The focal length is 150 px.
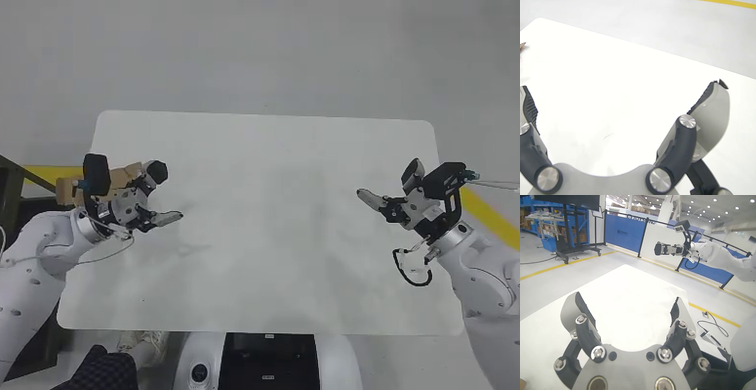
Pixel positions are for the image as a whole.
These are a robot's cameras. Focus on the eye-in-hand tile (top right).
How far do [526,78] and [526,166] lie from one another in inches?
20.87

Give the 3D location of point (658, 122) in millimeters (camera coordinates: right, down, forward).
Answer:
(43, 57, 367)

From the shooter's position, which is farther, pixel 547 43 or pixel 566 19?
pixel 566 19

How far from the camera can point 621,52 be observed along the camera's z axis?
48.3cm

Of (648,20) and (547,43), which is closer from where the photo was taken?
(547,43)

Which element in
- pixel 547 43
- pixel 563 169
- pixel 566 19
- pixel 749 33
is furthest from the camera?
pixel 566 19

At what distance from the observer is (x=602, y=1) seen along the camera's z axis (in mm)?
1610

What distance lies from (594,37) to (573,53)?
10.4cm

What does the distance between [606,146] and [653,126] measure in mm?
120

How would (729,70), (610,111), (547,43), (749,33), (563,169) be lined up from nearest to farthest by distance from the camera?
(563,169)
(610,111)
(547,43)
(729,70)
(749,33)

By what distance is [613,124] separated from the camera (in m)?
0.372

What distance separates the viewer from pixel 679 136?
77 millimetres

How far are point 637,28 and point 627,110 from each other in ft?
3.857

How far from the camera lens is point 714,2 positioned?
147.1 centimetres

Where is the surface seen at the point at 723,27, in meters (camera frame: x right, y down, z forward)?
(0.744, -0.613, 1.324)

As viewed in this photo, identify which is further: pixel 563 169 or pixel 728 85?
pixel 728 85

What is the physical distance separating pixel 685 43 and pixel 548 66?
1093 mm

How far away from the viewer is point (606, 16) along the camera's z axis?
1458 mm

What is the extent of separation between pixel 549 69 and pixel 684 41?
110.5 centimetres

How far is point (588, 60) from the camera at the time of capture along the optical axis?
1.566 ft

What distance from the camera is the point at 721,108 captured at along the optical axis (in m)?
0.087

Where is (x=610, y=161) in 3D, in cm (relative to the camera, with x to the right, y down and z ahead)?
(-5.9, 13.7, 33.4)

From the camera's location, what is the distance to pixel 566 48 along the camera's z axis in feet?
1.685
